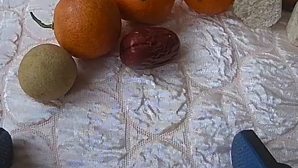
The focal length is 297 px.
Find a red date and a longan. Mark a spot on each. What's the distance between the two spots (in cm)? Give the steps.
Red date: pixel (149, 46), depth ≈ 12.8 cm
Longan: pixel (47, 72), depth ≈ 11.7 cm
Difference across the image ≈ 4.3 cm
Depth difference = 12.8 − 11.7 = 1.1 cm
Total distance = √(difference across the image² + depth difference²) = √(4.3² + 1.1²) = 4.4 cm
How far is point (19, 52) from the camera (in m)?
0.147
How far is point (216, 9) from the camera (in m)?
0.153
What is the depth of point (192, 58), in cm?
14.4
